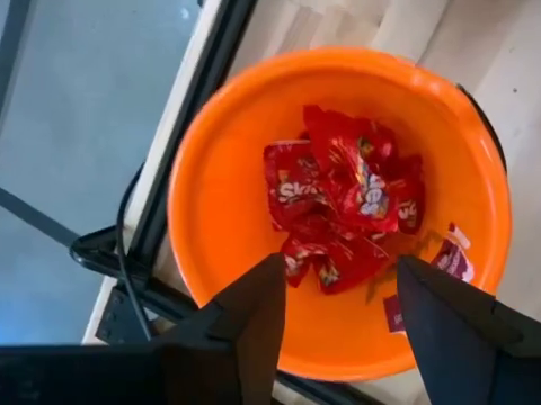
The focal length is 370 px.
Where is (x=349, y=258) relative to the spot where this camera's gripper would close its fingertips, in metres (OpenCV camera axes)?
(0.033, 0.018, 0.138)

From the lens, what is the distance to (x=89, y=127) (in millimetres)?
1331

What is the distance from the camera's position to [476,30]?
25.4 centimetres

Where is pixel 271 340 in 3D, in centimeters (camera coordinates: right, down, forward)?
(0.0, 3.1, 8.1)

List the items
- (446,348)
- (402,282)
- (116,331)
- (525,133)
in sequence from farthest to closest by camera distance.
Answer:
(116,331) → (525,133) → (402,282) → (446,348)

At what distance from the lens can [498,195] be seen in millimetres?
152

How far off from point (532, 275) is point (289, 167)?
21.6cm

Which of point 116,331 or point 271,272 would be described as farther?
point 116,331

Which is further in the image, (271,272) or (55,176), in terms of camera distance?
(55,176)

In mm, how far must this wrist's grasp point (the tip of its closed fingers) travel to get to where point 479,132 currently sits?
94

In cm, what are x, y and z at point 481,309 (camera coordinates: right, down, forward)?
(4.1, 2.1, 6.6)

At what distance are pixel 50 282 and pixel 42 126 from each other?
606 millimetres

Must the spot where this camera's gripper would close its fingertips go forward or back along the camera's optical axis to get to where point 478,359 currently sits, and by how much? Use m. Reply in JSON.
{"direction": "back", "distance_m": 0.047}

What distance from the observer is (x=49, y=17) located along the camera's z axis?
130.7cm

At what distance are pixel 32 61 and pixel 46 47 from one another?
78 millimetres

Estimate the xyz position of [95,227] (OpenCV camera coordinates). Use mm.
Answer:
(-631, 93, 1399)

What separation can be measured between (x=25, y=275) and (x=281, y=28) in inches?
65.08

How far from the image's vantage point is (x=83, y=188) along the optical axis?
1.382 meters

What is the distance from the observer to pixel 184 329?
0.211ft

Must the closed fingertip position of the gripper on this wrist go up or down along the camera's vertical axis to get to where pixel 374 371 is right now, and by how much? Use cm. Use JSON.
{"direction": "down", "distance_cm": 6.7}

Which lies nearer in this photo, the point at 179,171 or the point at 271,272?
the point at 271,272

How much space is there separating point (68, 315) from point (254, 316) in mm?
1725

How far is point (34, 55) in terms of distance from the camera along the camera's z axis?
135.0 centimetres

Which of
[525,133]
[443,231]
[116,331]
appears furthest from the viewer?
[116,331]

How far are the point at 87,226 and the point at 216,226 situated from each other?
4.431 ft

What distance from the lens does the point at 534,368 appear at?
4.7 cm

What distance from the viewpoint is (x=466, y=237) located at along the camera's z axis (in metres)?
0.182
